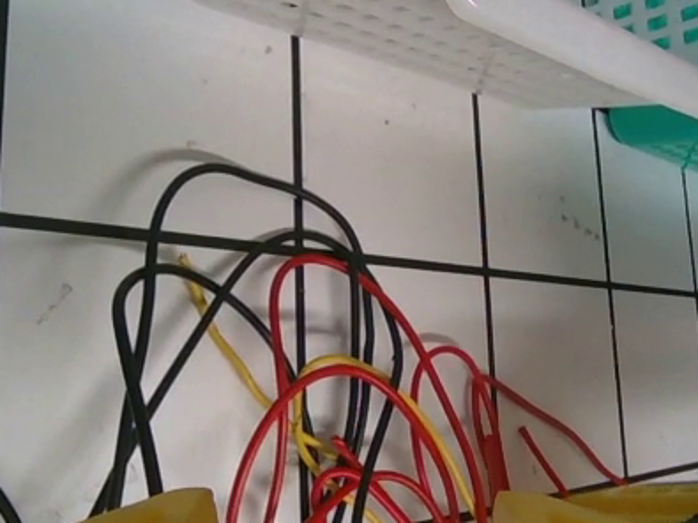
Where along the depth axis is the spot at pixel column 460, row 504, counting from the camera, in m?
0.27 m
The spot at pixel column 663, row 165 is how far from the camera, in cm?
43 cm
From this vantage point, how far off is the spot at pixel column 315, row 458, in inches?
9 in
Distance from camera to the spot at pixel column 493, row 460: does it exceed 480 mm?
No
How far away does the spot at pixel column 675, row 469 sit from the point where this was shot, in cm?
39 cm
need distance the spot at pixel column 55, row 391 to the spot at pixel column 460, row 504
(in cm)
16 cm
